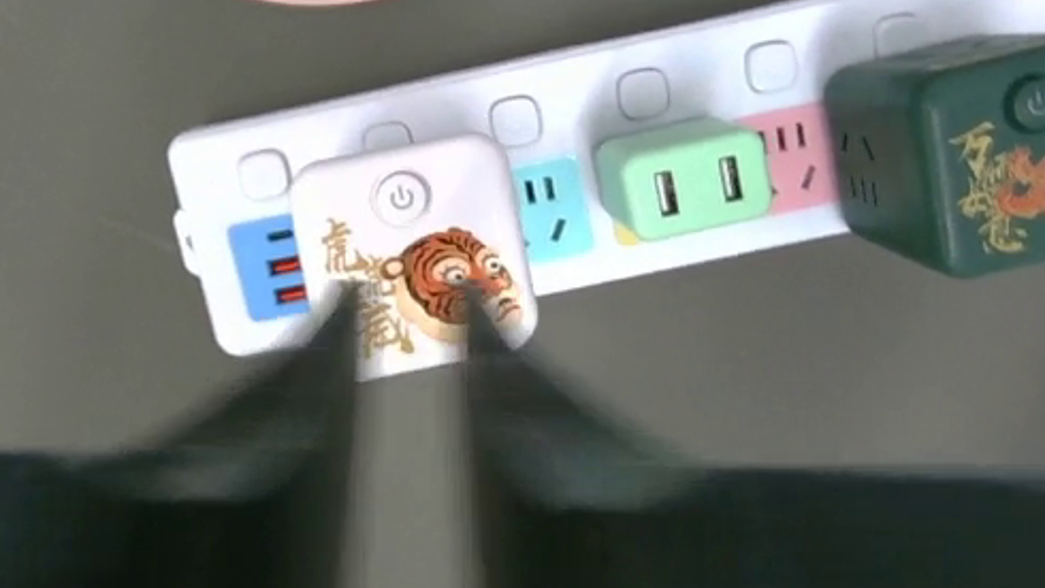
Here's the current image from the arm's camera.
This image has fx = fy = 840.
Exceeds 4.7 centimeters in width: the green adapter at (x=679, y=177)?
Nope.
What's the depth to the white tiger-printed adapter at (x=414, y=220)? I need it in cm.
20.9 centimeters.
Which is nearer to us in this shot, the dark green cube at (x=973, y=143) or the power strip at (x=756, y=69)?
The dark green cube.
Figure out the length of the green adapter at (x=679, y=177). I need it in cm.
4.5 centimeters.
